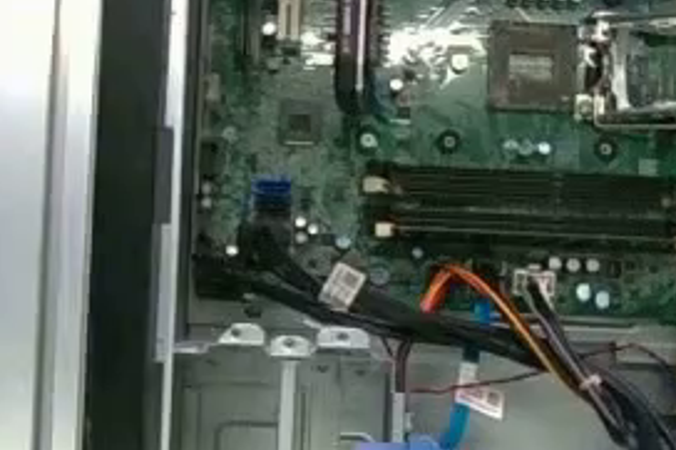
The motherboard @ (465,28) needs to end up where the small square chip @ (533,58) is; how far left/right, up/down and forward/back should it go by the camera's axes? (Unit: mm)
Right: 32 mm, down: 15 mm, back: 1 mm

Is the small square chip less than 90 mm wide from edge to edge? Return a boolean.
True

